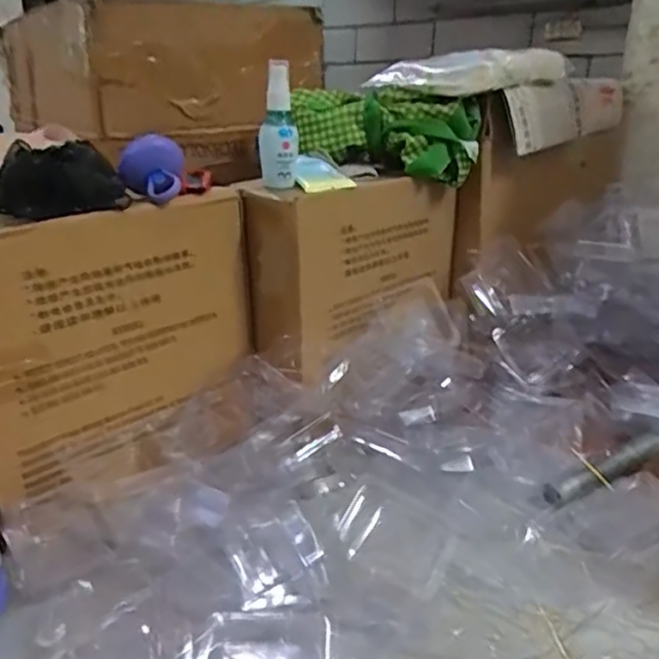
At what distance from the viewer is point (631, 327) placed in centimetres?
82.9

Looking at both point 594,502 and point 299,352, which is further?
point 299,352

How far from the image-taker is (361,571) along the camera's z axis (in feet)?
1.682

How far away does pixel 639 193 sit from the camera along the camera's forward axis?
1.008 m

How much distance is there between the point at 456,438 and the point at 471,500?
9.3cm

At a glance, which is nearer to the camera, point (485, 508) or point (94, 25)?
point (485, 508)

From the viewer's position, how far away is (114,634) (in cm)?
44.6

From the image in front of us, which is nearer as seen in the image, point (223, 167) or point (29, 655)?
point (29, 655)

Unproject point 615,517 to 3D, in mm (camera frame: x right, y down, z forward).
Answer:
(254, 167, 578)

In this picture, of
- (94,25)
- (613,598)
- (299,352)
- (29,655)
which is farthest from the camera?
(94,25)

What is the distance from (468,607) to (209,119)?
0.649 metres

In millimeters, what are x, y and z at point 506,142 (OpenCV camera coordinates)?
(218, -230, 798)

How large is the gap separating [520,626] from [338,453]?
235 millimetres

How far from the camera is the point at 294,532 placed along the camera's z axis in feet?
1.705

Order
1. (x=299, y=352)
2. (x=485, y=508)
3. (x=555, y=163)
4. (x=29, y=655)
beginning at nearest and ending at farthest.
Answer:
(x=29, y=655) → (x=485, y=508) → (x=299, y=352) → (x=555, y=163)

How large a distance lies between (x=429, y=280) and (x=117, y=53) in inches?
18.93

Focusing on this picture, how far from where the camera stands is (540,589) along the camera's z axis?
0.510 metres

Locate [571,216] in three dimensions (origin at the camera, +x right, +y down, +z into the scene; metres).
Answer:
(0.305, -0.143, 0.821)

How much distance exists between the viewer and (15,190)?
567 mm

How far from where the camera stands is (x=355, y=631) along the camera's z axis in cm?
47.0

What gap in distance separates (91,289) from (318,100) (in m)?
0.385

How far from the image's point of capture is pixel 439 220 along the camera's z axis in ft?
2.623

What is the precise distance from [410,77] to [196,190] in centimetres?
29.2
